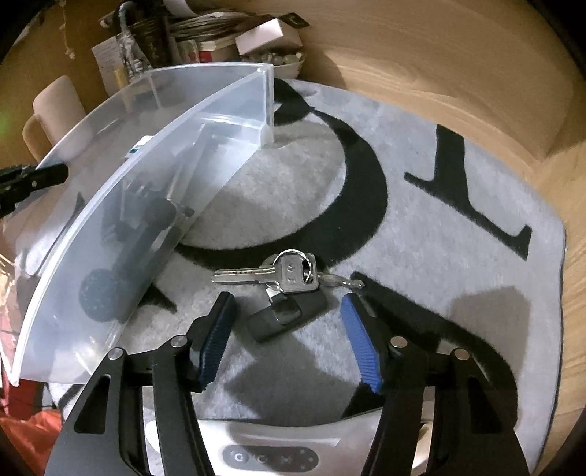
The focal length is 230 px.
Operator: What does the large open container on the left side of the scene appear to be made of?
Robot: It appears to be made of clear, translucent plastic.
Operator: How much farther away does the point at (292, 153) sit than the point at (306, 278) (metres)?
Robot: 0.061 m
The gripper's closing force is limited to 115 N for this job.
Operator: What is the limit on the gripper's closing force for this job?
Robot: The gripper's closing force is limited to 115 N.
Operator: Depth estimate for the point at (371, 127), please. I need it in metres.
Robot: 0.209 m
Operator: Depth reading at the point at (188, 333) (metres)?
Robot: 0.081 m
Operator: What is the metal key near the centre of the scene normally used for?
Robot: Opening a lock
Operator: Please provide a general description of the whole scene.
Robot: A robot gripper with two dark fingers is positioned over a small dark object with a metal key attached, resting on a grey surface with bold black markings. A clear plastic container stands to the left, and a white object lies near the bottom edge. A curved, light brown rim borders the grey surface, with several small items gathered in the background.
